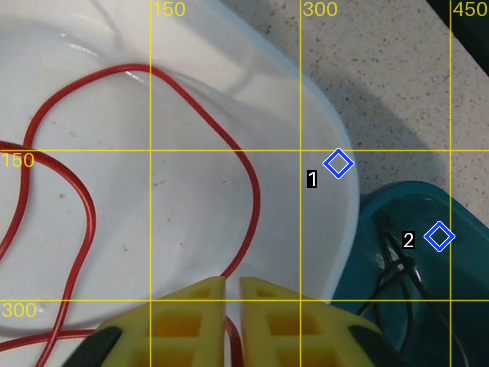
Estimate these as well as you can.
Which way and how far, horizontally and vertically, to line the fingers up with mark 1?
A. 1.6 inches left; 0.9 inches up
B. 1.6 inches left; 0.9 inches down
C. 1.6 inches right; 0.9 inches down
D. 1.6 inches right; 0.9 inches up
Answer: D.
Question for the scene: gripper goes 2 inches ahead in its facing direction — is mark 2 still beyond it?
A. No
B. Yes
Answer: B.
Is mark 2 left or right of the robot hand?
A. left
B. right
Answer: B.
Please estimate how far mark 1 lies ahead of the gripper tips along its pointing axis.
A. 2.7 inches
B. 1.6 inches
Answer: B.
